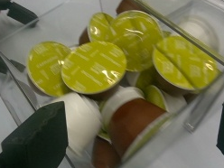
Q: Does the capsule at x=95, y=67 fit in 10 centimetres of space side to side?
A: Yes.
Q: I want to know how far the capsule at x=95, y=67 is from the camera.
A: Looking through the camera, the capsule at x=95, y=67 is about 15.6 centimetres away.
